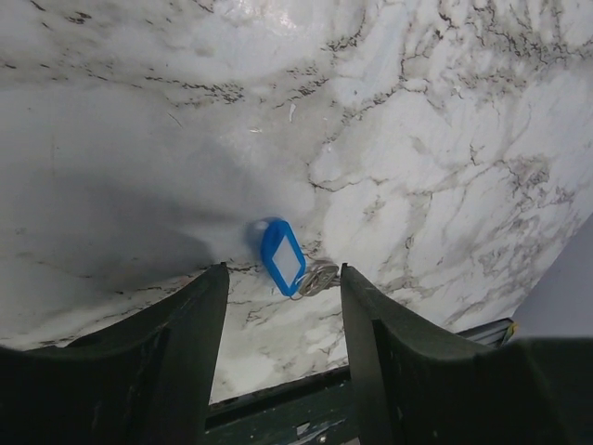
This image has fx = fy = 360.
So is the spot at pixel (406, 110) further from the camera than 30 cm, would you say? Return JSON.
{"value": false}
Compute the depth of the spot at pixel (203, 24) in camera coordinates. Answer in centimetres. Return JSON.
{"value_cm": 10.4}
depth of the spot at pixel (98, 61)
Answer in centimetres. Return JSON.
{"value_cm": 9.4}
